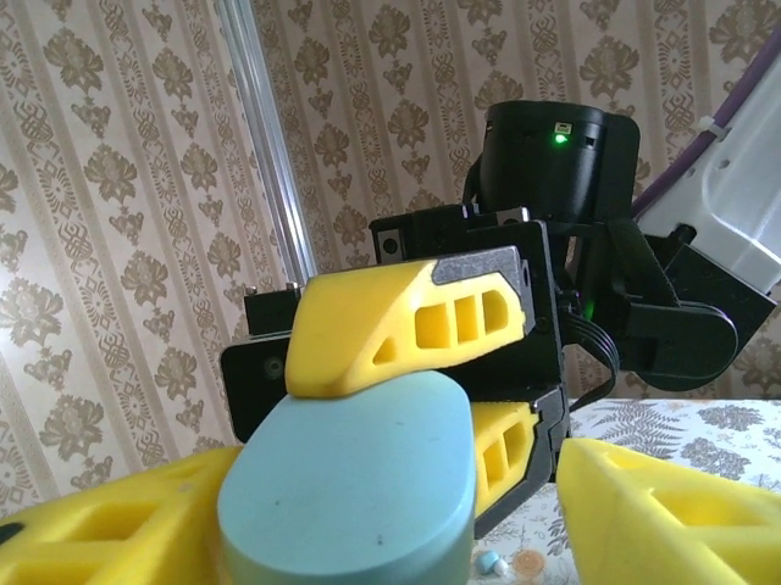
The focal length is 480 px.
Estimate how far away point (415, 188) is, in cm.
74.8
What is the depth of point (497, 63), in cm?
64.9
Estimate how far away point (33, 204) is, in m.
0.512
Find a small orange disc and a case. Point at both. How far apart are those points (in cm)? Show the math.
Small orange disc: pixel (527, 564), depth: about 40.9 cm
Case: pixel (348, 488), depth: about 6.9 cm
Difference in the image plane: about 24.1 cm
Depth difference = 40.9 - 6.9 = 34.0 cm
Straight-line distance = sqrt(difference in the image plane^2 + depth difference^2) = sqrt(24.1^2 + 34.0^2) = 41.7 cm
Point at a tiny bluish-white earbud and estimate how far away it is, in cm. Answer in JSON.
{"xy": [488, 562], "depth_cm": 40.6}
